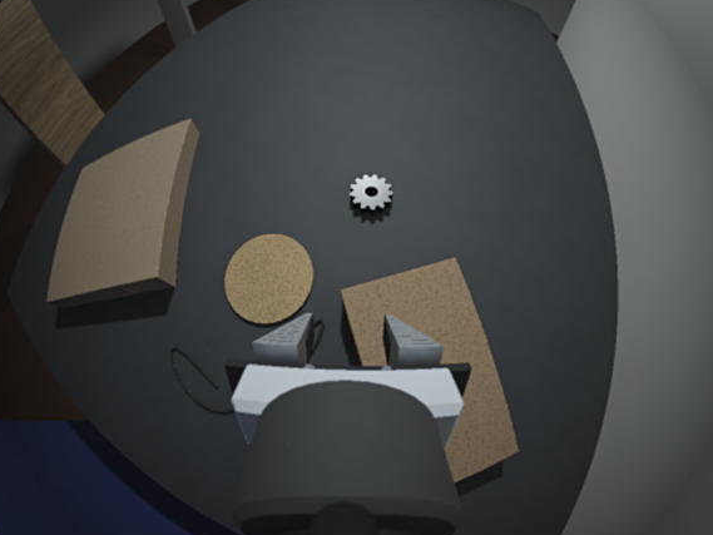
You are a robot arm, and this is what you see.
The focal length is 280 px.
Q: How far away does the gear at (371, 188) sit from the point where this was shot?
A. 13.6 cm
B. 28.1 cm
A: B. 28.1 cm
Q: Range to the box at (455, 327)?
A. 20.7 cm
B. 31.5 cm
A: A. 20.7 cm
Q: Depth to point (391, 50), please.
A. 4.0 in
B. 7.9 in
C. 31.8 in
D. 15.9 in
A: D. 15.9 in
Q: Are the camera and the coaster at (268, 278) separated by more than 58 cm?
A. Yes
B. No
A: B. No
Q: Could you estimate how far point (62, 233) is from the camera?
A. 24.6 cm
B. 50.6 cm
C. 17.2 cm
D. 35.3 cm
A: A. 24.6 cm
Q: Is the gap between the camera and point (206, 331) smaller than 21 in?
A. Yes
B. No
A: A. Yes
